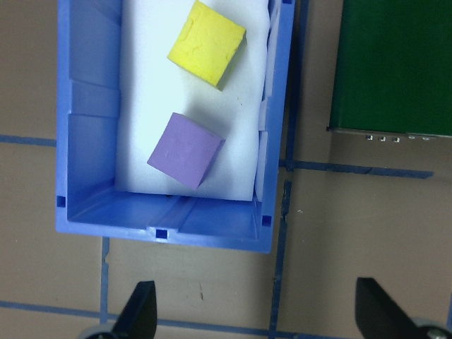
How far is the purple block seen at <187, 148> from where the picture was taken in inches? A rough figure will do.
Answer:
13
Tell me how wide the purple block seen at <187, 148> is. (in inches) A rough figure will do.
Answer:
2
